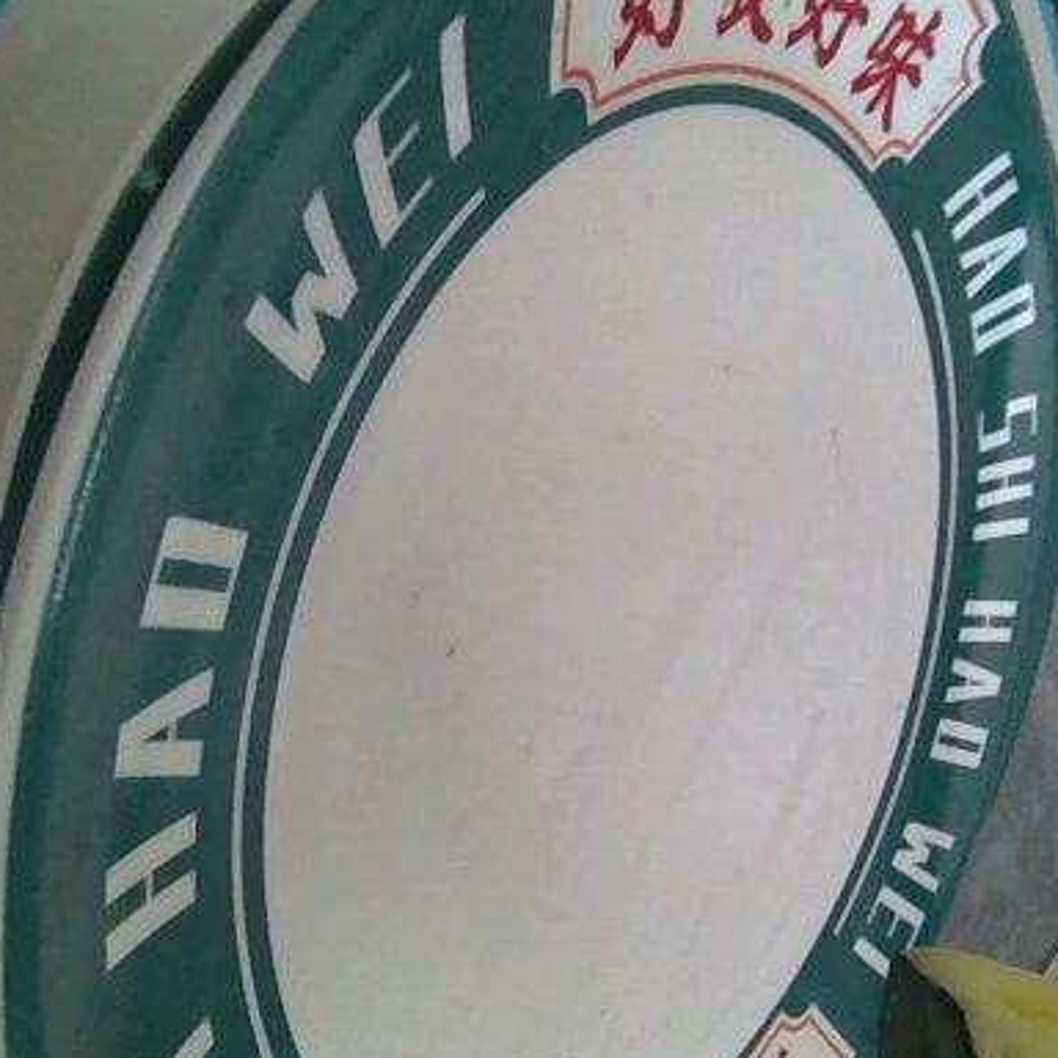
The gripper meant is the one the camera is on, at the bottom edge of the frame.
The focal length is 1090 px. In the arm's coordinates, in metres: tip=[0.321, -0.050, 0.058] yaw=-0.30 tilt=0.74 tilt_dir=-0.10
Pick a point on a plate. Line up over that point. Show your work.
Plate: at (533, 593)
Where the gripper would land: (356, 897)
Offset right in the picture: about 0.030 m
Offset up in the picture: about 0.025 m
Picture right, in the arm's axes = (cos(yaw), sin(yaw)) = (cos(-0.30), sin(-0.30)) = (0.955, -0.296)
Picture up, in the arm's axes = (-sin(yaw), cos(yaw)) = (0.296, 0.955)
Move = offset right * picture right + offset up * picture up = 0.030 * (0.955, -0.296) + 0.025 * (0.296, 0.955) = (0.036, 0.015) m
Goal = tip + move = (0.321, -0.050) + (0.036, 0.015) = (0.357, -0.035) m
Distance to move = sqrt(0.036^2 + 0.015^2) = 0.039 m
Lined up before moving (within 0.02 m)? 0.039 >= 0.02, so no
